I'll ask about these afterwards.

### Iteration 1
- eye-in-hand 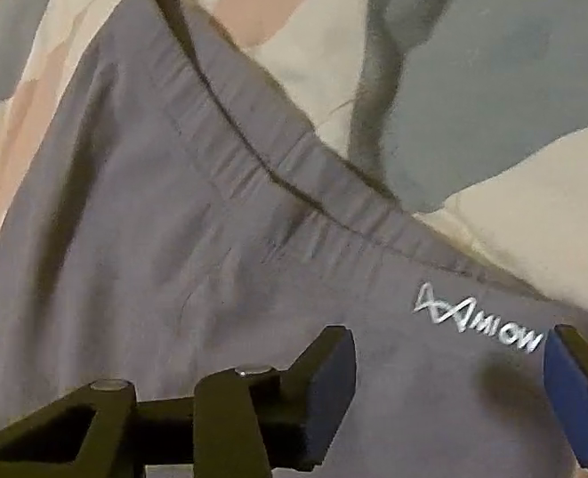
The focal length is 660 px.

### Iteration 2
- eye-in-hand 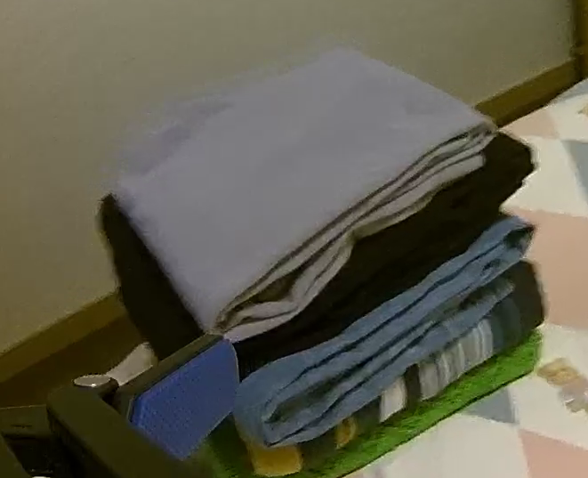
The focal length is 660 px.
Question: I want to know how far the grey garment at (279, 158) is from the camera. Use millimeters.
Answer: Around 425 millimeters.

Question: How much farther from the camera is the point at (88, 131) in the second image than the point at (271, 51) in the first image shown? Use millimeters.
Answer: 1085 millimeters.

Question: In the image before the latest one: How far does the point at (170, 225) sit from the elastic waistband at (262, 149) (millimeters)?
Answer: Around 53 millimeters.

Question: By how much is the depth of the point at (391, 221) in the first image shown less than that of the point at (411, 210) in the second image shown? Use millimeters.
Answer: 154 millimeters.

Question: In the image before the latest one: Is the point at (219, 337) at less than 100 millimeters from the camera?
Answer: No.

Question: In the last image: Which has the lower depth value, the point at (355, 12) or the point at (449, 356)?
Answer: The point at (449, 356).

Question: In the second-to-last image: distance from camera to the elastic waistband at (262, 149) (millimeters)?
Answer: Around 283 millimeters.

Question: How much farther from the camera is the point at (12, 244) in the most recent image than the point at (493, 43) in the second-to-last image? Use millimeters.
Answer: 1190 millimeters.

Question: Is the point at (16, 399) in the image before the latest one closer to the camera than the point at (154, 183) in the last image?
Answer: Yes.

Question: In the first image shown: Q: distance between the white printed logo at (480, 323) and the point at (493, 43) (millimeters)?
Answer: Around 103 millimeters.

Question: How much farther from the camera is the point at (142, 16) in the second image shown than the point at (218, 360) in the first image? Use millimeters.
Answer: 1051 millimeters.

